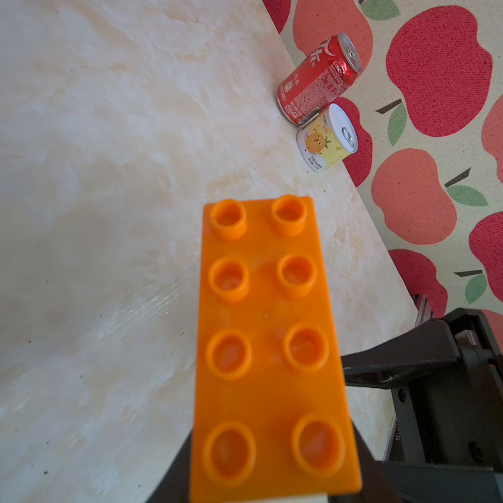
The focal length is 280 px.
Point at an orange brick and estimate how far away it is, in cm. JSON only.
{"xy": [272, 425], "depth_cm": 5.6}
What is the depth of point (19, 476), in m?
0.14
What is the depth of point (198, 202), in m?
0.27
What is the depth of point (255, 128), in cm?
37.5
